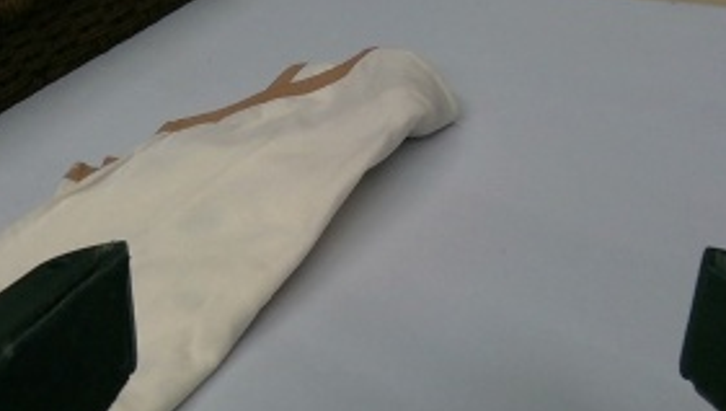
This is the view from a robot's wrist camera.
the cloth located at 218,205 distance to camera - 267 mm.
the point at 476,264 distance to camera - 233 mm.
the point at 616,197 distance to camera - 248 mm.
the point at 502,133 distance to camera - 293 mm.
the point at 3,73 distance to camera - 383 mm.
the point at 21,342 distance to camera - 61 mm.
